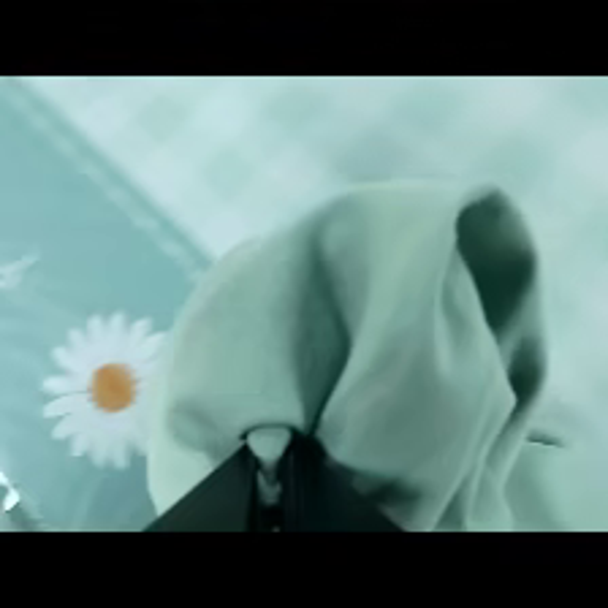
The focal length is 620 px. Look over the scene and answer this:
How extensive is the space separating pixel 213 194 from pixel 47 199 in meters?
0.157

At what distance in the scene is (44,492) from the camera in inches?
19.76

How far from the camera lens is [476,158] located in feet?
1.535

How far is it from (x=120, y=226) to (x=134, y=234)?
16 mm

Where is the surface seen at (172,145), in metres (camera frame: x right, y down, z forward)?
(-0.080, -0.168, 0.541)

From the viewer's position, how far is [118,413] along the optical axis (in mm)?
499

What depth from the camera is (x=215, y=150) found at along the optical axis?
0.529 metres

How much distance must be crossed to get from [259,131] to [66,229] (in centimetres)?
18.8

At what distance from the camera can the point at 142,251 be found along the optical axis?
0.524 metres

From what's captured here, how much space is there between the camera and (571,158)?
450 mm

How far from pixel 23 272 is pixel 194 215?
0.163m

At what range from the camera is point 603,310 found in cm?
42.7

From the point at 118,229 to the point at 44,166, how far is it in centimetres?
10.2

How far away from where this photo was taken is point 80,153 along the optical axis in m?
0.561

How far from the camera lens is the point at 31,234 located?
55.5 centimetres

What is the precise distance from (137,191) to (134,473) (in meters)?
0.239

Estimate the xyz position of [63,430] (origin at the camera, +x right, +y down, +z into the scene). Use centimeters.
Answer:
(-16.3, 7.6, 50.8)

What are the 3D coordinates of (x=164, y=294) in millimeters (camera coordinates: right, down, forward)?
(-82, -36, 510)
